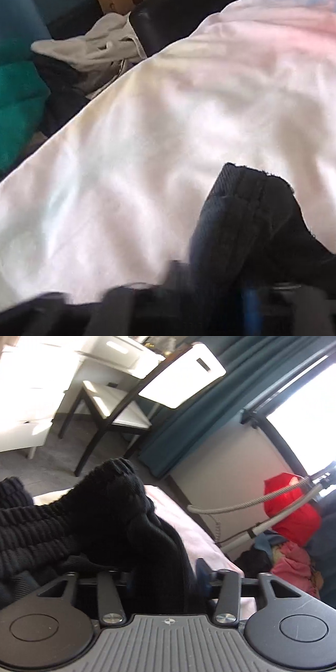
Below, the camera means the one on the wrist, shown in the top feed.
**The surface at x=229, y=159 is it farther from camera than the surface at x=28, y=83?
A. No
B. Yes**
A. No

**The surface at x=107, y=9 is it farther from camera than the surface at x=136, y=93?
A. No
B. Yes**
B. Yes

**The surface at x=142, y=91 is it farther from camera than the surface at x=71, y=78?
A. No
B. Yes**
A. No

